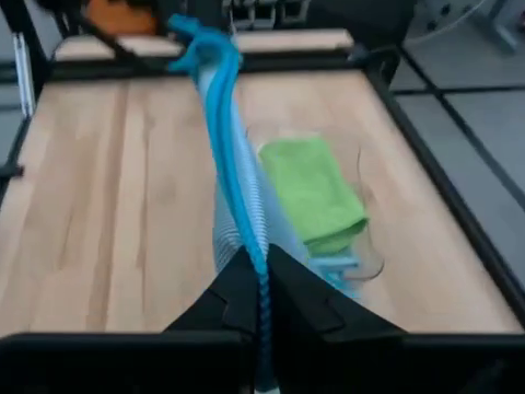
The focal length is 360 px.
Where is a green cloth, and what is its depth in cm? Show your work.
Location: (319, 200)
Opposite edges: (283, 139), (345, 246)
Size in pixels = √((345 − 283)² + (246 − 139)²) = 124 px
True size ≈ 17.1 cm
Distance = focal length × true size ÷ size in pixels = 360 × 17.1 ÷ 124 = 49.6 cm
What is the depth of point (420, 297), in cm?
48.3
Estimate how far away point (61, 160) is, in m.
0.625
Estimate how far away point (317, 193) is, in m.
0.476
